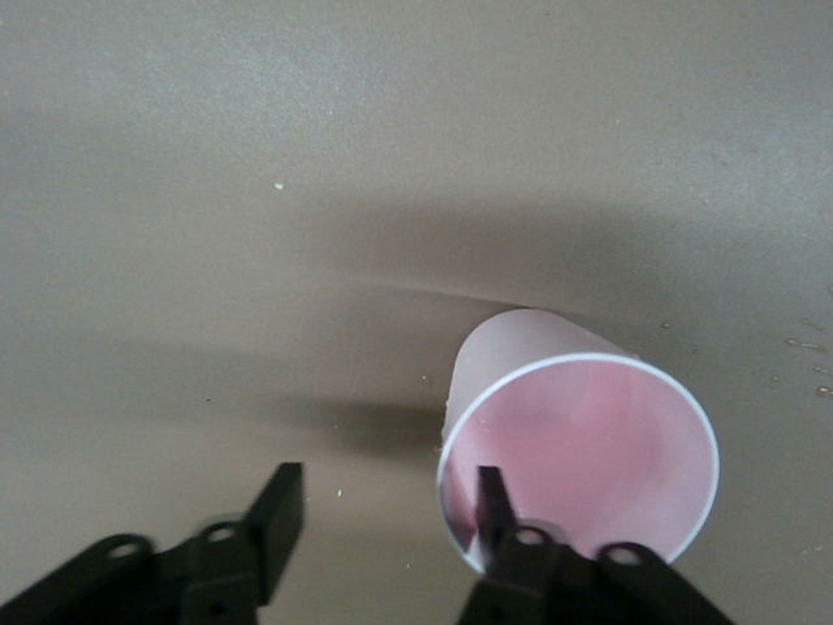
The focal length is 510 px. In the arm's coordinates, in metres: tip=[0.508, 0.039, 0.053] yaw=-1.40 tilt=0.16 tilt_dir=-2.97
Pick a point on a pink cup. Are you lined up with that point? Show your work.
Pink cup: at (603, 448)
Spot straight below the gripper: (397, 424)
Gap right in the image ≈ 0.077 m
Gap up in the image ≈ 0.008 m (measured in the arm's xy plane; from this camera angle, the point appears below the landing spot)
Image right, in the arm's axes = (cos(yaw), sin(yaw)) = (cos(-1.40), sin(-1.40)) = (0.170, -0.985)
Image up, in the arm's axes = (-sin(yaw), cos(yaw)) = (0.985, 0.170)
Move = gap right · image right + gap up · image up = 0.077 · (0.170, -0.985) + 0.008 · (0.985, 0.170) = (0.021, -0.074) m
Target = tip + move = (0.508, 0.039) + (0.021, -0.074) = (0.529, -0.035) m
Distance to move = √(0.021² + (-0.074)²) = 0.077 m
Lined up (within 0.02 m)? 0.077 ≥ 0.02, so no
